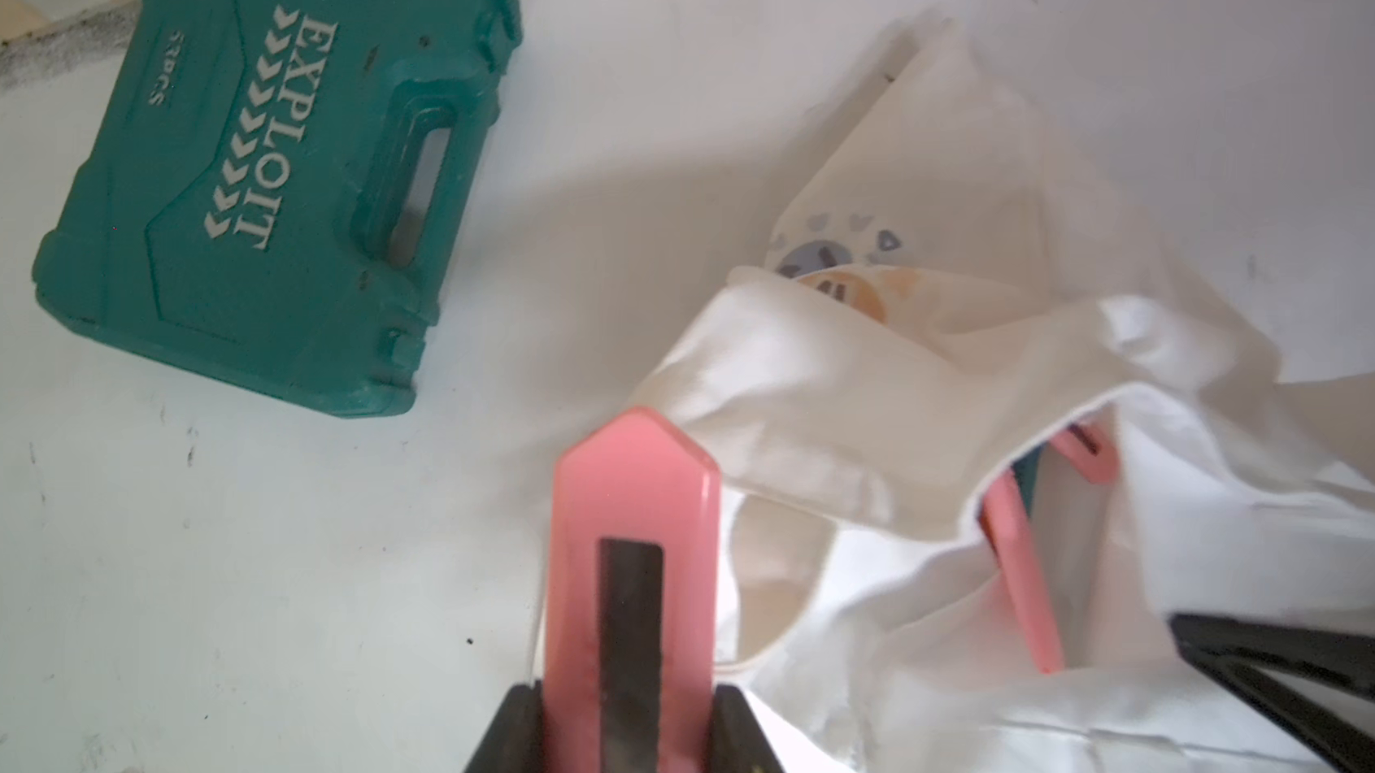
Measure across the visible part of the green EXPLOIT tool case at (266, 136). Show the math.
Physical size: about 18.5 cm
Opposite edges: (113, 91), (467, 196)
Apparent size = sqrt((467 - 113)^2 + (196 - 91)^2) = 369 px
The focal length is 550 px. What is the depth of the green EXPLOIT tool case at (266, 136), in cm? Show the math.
Depth = focal length * physical size / apparent size = 550 * 18.5 / 369 = 27.6 cm
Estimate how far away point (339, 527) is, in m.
0.311
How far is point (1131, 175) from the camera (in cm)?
31.2
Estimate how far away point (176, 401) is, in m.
0.321
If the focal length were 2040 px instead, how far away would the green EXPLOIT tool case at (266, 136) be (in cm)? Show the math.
Depth = focal length * physical size / apparent size = 2040 * 18.5 / 369 = 102.3 cm
